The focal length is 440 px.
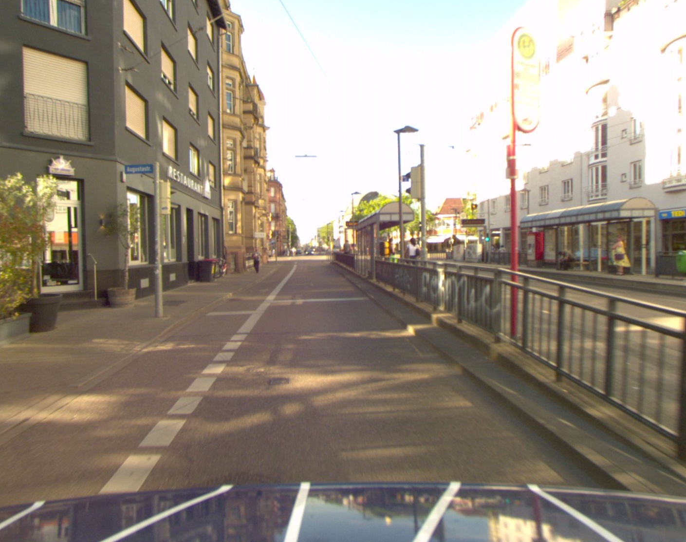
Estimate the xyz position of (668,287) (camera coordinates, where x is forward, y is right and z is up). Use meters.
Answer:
(14.11, 9.54, -0.47)

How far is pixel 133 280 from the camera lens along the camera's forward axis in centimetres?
1257

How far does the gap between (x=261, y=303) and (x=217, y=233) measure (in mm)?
13793

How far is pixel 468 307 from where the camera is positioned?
6880 mm

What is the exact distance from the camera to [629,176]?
29328 mm

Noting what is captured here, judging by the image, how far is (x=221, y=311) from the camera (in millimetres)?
12375

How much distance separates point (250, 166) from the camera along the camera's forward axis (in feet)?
122

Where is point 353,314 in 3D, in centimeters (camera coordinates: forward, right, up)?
(1101, 16, -106)

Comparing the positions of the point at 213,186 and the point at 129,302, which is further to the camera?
the point at 213,186

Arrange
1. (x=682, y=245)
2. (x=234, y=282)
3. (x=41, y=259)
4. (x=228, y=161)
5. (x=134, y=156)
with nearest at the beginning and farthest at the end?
(x=41, y=259) → (x=134, y=156) → (x=234, y=282) → (x=228, y=161) → (x=682, y=245)

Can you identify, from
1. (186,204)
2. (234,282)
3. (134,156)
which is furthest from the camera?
(234,282)

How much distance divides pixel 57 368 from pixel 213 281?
580 inches

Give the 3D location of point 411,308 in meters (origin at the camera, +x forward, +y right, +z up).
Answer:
(10.00, 1.43, -0.81)

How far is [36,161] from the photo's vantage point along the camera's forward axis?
9.97m

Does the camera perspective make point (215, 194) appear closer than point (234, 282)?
No

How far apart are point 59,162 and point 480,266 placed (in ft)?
79.7

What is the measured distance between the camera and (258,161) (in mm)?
38425

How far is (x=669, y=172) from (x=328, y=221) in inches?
1254

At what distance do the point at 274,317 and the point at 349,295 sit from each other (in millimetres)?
4377

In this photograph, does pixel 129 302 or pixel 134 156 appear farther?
pixel 134 156

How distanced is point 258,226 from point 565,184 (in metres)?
25.9

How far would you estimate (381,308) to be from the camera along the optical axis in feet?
37.2

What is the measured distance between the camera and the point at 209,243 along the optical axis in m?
23.0
